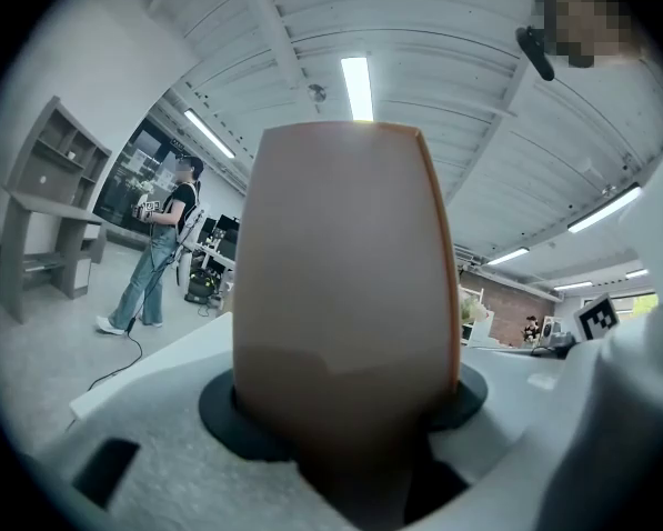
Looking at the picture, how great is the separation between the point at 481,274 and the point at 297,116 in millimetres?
5490

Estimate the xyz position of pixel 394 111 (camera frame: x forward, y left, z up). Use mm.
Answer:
(1297, -653, 1619)

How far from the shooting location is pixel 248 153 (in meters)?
2.93

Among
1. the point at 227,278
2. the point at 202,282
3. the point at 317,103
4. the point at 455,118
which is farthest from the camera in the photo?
the point at 227,278

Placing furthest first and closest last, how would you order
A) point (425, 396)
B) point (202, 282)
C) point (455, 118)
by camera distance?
point (202, 282), point (455, 118), point (425, 396)

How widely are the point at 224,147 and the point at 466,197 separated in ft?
13.07

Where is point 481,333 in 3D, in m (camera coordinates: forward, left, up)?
(3.078, -3.610, -1.716)

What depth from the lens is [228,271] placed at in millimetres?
2793

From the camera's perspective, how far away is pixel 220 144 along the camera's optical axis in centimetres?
209.2

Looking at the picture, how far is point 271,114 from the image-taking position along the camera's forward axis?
1.80 meters

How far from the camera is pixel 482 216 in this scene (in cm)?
223.0

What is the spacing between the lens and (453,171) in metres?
1.72

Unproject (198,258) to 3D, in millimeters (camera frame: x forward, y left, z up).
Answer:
(2792, 2587, 116)

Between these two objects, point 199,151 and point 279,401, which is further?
point 199,151

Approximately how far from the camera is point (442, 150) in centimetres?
151.1

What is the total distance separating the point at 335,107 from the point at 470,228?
3.24m

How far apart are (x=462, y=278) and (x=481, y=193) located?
2732 millimetres

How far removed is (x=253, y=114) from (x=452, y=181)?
3074mm

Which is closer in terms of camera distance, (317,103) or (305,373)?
(305,373)

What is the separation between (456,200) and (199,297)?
3.93 metres

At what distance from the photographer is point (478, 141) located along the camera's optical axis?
1.15 meters

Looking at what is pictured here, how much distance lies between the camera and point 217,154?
3068 mm

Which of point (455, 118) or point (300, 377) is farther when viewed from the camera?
point (455, 118)
